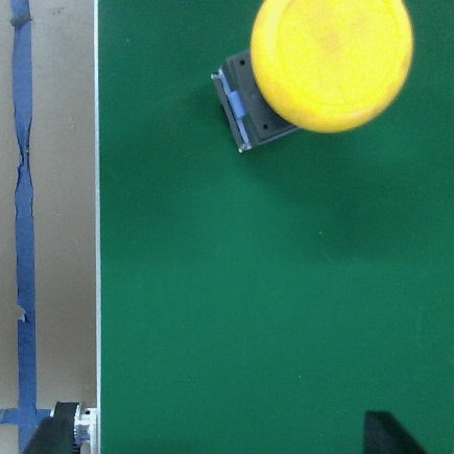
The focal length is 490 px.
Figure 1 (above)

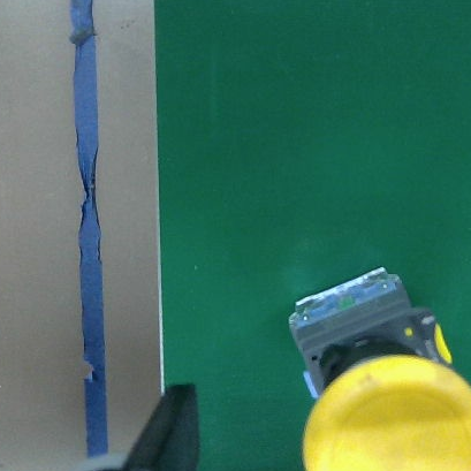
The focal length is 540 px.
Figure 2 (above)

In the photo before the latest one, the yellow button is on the right.
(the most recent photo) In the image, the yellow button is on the right.
